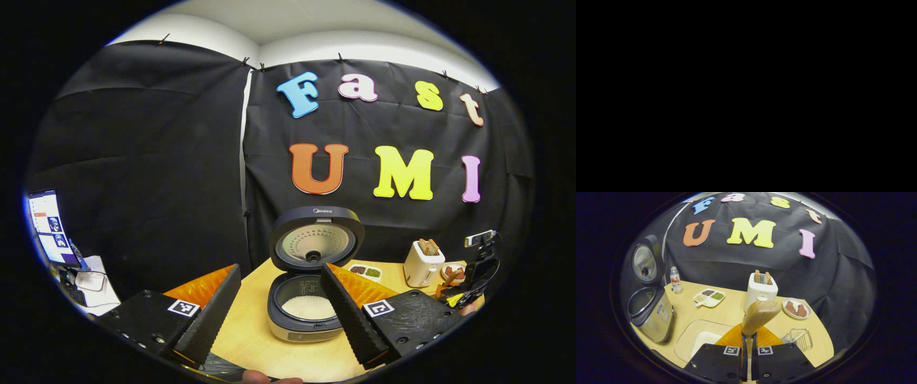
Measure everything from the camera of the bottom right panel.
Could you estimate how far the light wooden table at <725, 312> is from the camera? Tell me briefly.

37.7 cm.

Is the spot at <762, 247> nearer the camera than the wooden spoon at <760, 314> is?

No.

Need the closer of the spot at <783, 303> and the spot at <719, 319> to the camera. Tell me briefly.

The spot at <719, 319> is the nearer one.

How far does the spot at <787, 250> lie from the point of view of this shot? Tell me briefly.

The spot at <787, 250> sits about 54.2 cm away.

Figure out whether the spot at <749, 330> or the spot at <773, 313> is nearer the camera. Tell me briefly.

It looks like the spot at <773, 313> is nearer.

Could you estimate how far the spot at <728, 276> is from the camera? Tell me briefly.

I'd say 64.2 cm.

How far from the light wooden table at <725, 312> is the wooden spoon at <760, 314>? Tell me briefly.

Looks like 33.2 cm.

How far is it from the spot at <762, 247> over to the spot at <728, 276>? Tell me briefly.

About 36.3 cm, straight-line.

